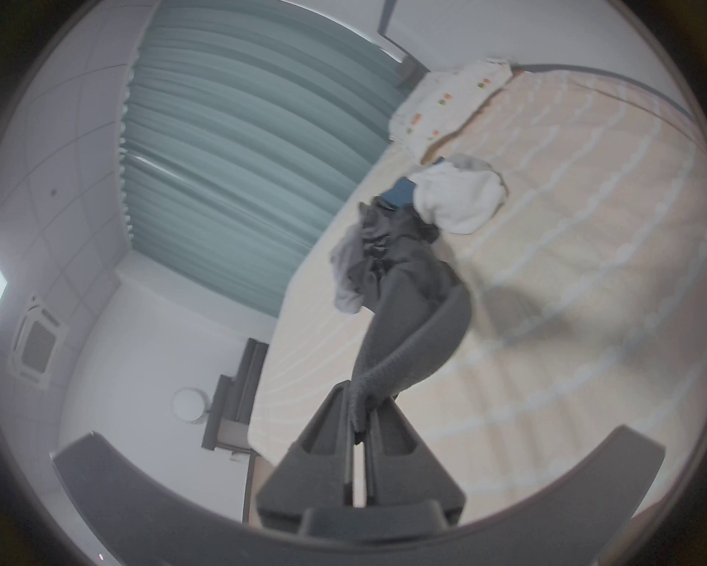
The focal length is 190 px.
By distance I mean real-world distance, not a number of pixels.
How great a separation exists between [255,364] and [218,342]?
2.331ft

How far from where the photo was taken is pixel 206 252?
198.3 cm

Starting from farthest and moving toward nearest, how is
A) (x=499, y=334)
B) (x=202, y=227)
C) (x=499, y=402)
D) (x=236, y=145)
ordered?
1. (x=202, y=227)
2. (x=236, y=145)
3. (x=499, y=334)
4. (x=499, y=402)

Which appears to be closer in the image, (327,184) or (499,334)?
(499,334)

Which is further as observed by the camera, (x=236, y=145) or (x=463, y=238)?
(x=236, y=145)

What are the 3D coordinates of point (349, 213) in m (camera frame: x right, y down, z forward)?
(-0.019, -0.389, 1.021)

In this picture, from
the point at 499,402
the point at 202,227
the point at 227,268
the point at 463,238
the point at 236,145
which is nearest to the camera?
the point at 499,402

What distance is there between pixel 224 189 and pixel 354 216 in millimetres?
1405

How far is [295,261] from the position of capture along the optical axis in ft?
6.824

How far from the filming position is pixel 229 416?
5.958 ft

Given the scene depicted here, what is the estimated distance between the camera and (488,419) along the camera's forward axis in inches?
6.07

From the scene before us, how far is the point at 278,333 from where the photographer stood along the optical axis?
1.321 meters

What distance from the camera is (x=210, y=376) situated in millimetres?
2164

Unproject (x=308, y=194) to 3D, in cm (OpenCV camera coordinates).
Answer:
(-37.8, -76.1, 151.6)

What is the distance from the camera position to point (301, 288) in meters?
1.277

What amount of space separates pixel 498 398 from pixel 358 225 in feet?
1.543

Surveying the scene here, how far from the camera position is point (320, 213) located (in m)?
1.657

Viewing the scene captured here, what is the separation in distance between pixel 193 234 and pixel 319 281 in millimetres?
1979

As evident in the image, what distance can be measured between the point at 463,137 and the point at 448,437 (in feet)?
2.086

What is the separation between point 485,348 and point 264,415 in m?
1.078

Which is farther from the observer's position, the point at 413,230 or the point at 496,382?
the point at 413,230

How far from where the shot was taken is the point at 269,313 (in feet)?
9.522

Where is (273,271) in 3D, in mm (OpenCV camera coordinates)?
(-960, -145, 2208)
